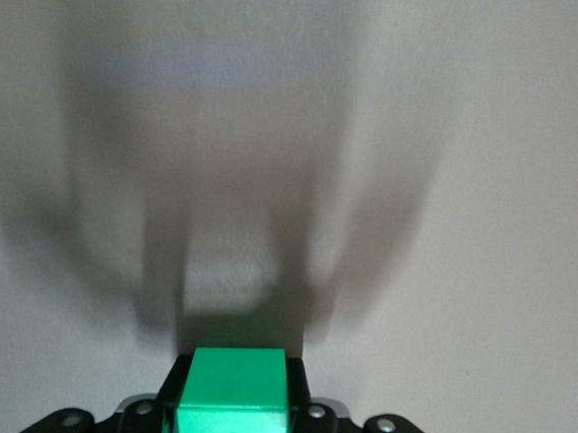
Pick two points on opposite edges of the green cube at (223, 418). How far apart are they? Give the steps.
Physical span ≈ 3.2 cm
Edge pixels: (177, 418), (289, 418)
Apparent span = 289 - 177 = 112 px
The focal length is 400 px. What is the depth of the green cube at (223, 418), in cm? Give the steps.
Depth = focal length × physical span / apparent span = 400 × 3.2 / 112 = 11.4 cm
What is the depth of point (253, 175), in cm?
12.6
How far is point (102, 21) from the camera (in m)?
0.108
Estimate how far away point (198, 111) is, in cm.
11.8
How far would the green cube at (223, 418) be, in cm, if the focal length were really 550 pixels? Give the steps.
Depth = focal length × physical span / apparent span = 550 × 3.2 / 112 = 15.7 cm
